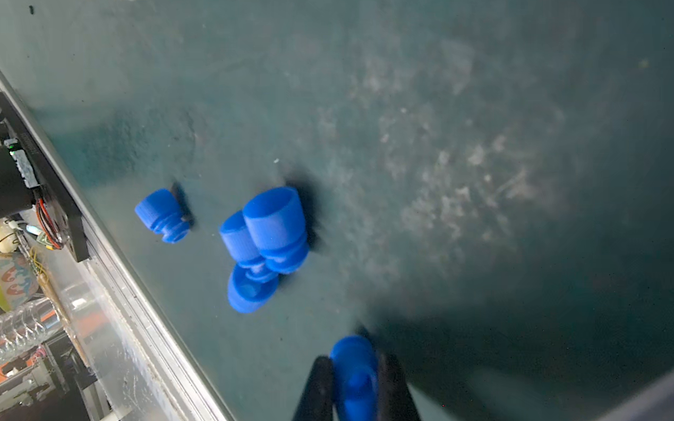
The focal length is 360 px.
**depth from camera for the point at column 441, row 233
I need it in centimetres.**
Roughly 7.8cm.

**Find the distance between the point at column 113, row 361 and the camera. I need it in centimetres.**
44.6cm, roughly.

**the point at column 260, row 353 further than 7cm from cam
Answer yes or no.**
Yes

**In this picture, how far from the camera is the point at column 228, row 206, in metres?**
Roughly 0.138m.

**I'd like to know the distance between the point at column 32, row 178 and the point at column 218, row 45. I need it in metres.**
0.336m

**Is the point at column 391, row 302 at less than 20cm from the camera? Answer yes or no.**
Yes

